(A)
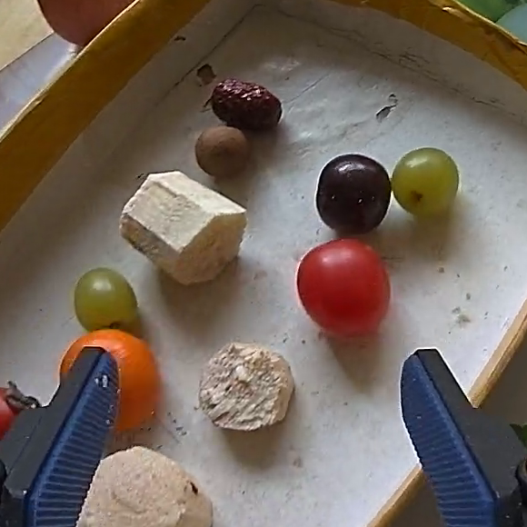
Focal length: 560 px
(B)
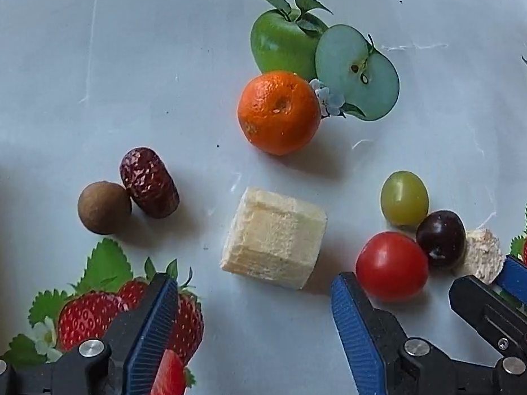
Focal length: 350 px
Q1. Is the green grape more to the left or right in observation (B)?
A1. Right.

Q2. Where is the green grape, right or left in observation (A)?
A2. Left.

